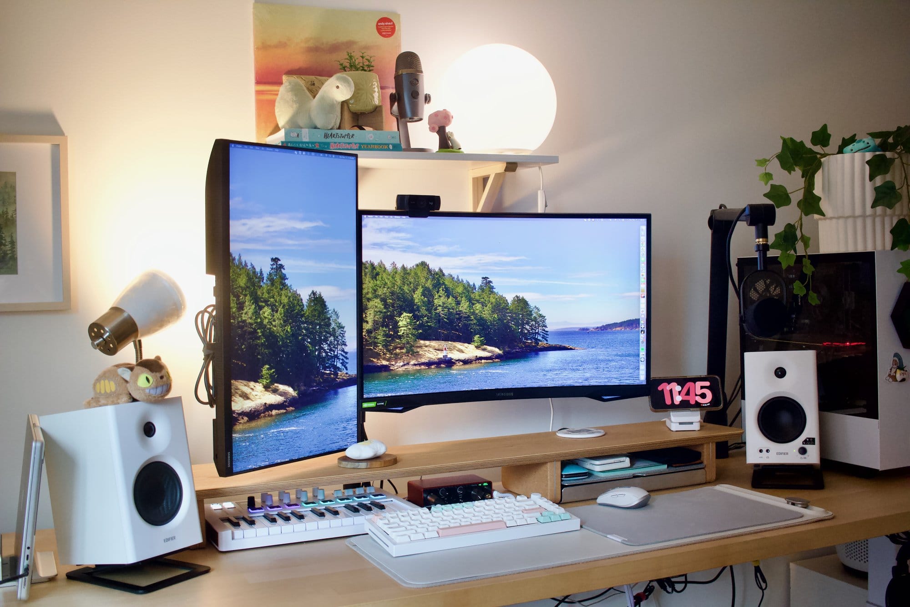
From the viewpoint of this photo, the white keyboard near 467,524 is 6.0 ft away.
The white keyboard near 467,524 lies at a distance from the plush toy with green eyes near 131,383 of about 1.8 ft.
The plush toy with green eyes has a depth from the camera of 5.6 ft.
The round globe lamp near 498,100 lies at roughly 7.5 ft from the camera.
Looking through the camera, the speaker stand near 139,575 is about 5.5 ft away.
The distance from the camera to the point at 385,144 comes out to 7.0 ft.
